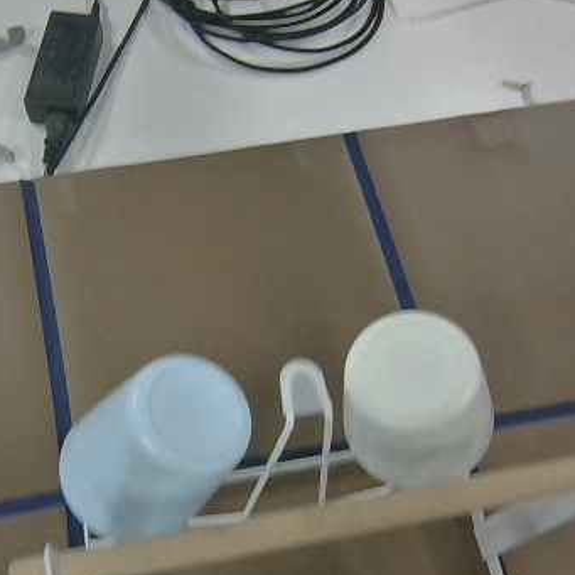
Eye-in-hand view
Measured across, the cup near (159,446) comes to 63mm.
